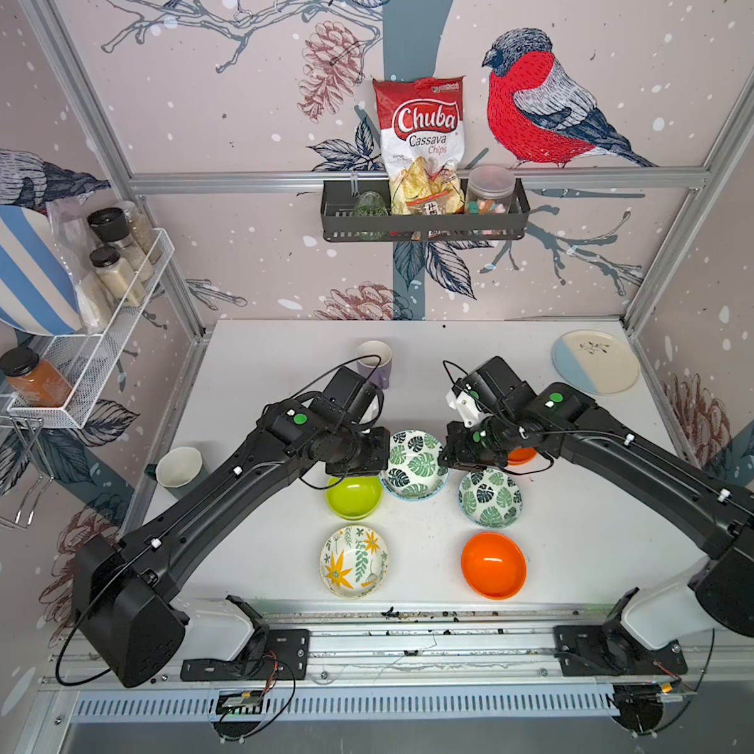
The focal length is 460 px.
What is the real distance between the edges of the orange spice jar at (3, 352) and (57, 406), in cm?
9.6
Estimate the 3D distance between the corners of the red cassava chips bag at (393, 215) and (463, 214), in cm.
14.2
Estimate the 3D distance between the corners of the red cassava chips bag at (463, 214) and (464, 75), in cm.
24.3
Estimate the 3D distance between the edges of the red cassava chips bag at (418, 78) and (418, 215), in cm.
23.1
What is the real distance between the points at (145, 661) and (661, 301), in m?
1.25
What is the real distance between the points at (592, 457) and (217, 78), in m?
0.88
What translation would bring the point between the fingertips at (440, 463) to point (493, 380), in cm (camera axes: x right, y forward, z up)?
5.3, -16.7, 14.6
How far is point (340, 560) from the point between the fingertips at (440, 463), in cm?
26.7
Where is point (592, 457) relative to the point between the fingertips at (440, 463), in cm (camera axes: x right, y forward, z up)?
14.6, -25.4, 6.3
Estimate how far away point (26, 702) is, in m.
0.71
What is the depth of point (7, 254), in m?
0.67
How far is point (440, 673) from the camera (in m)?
0.73
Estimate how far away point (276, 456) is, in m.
0.50
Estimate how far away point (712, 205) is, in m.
0.97
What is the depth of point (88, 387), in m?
0.71
